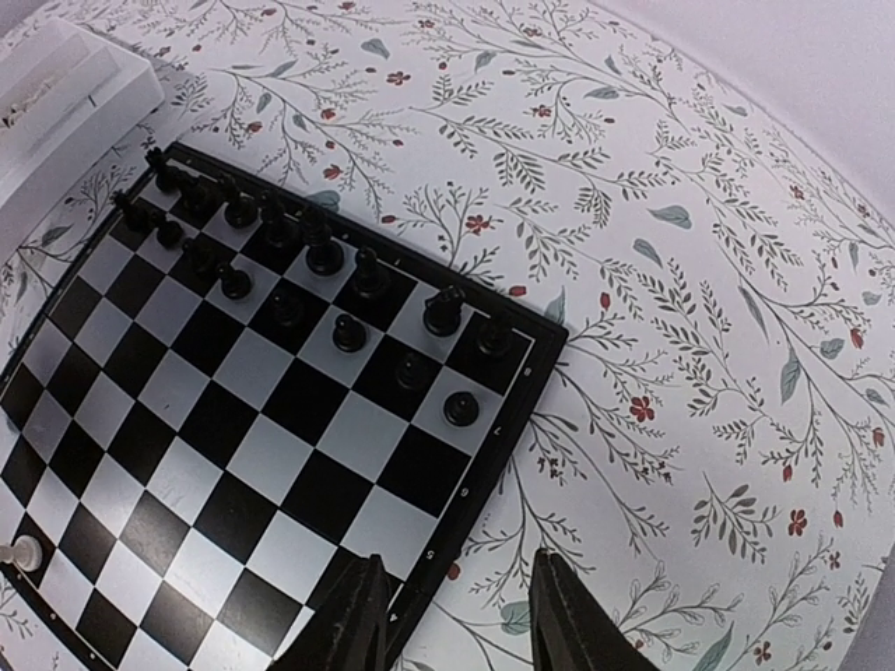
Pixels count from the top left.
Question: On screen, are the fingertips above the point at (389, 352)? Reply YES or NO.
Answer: NO.

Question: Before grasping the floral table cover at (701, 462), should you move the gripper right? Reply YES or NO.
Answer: YES.

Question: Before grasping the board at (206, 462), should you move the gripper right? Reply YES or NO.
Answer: NO.

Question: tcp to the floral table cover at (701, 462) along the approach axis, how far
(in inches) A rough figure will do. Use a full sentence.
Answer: For the fingertips to be even with the floral table cover at (701, 462), the arm must advance 4 inches.

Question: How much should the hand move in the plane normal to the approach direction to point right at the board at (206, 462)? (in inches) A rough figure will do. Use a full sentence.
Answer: Move the gripper 4 inches to the left and 2 inches down.

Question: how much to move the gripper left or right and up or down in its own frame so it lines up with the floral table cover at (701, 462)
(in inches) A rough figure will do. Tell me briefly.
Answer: It's 5 inches to the right and 3 inches down.

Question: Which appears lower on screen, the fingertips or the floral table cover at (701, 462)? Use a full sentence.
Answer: In the picture, the fingertips appear lower than the floral table cover at (701, 462).

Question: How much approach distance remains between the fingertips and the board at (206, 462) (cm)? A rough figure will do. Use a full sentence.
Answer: For the fingertips to be even with the board at (206, 462), the arm must advance 9 centimetres.

